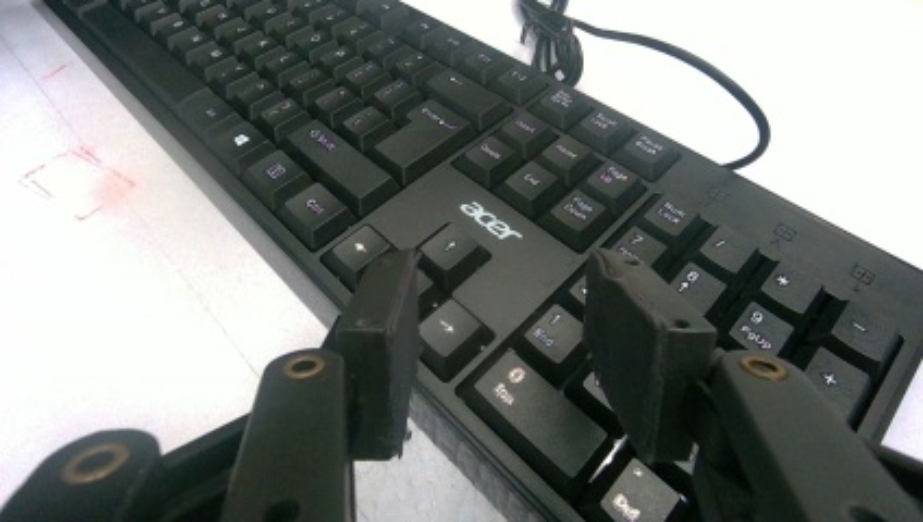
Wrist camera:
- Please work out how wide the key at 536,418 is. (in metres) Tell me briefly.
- About 0.017 metres, judging by the image.
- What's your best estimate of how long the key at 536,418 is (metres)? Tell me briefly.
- 0.033 metres end to end.
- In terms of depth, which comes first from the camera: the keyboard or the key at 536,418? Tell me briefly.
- Pretty sure it's the key.
